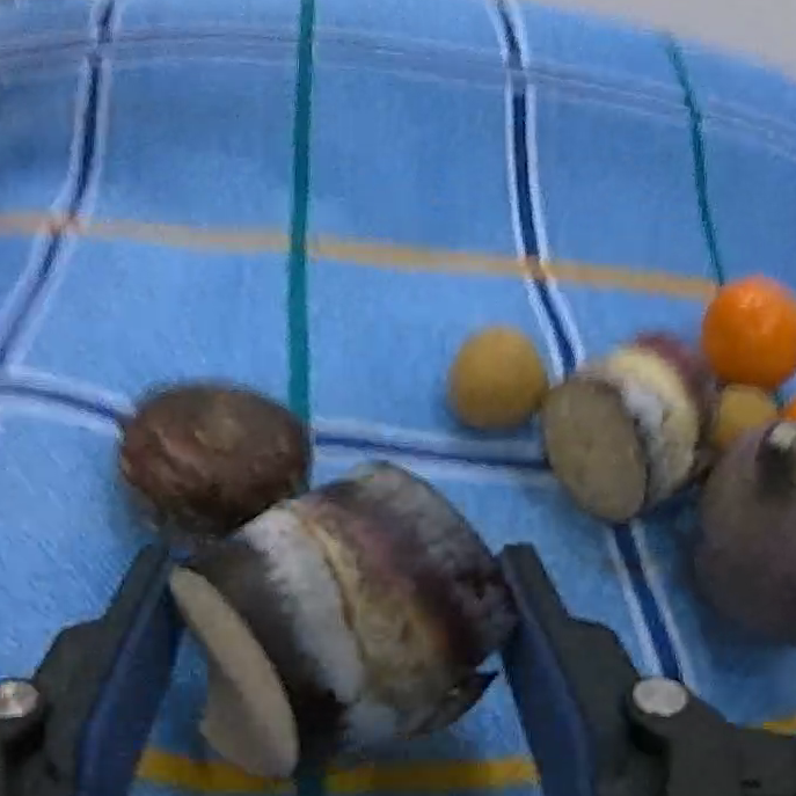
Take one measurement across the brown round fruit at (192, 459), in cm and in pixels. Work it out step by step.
Actual size ~ 3.8 cm
Endpoints: (118, 459), (311, 459)
Size in the image = 311 - 118 = 193 px
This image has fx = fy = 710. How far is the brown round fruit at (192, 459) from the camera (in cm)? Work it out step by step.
Depth = focal length * actual size / size in the image = 710 * 3.8 / 193 = 14.0 cm
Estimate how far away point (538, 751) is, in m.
0.088
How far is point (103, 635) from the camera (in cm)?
9.1
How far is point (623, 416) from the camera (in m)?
0.145
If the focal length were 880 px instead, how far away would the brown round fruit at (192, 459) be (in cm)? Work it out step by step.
Depth = focal length * actual size / size in the image = 880 * 3.8 / 193 = 17.3 cm
